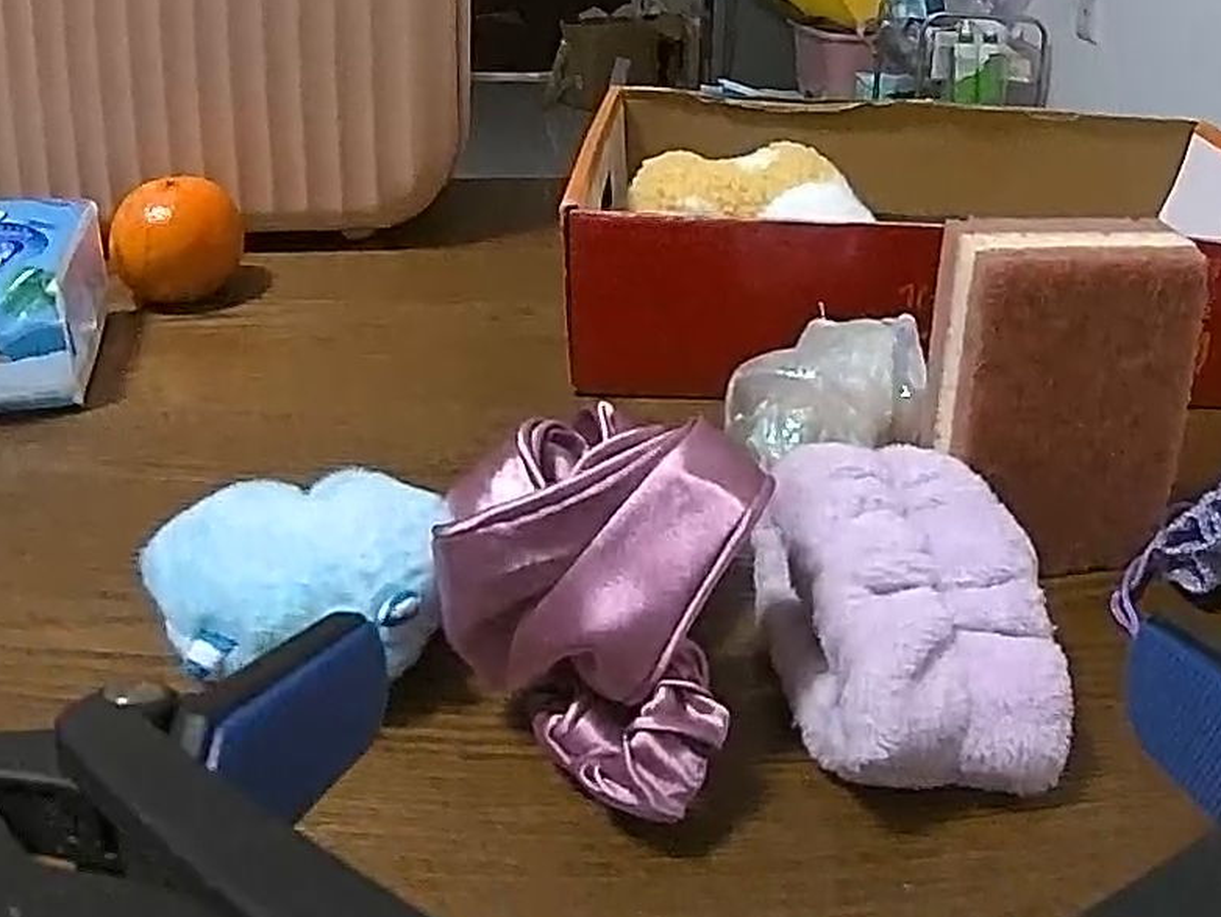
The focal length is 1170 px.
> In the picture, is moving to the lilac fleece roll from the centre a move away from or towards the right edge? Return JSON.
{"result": "towards"}
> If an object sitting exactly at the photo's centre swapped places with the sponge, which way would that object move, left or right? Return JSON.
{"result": "right"}
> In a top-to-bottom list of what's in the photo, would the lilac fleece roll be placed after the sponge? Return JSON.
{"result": "yes"}
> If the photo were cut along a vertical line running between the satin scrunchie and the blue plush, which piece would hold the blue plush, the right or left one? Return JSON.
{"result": "left"}
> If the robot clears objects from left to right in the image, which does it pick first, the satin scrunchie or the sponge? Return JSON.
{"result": "the satin scrunchie"}
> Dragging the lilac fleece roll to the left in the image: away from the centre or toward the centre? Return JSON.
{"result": "toward the centre"}
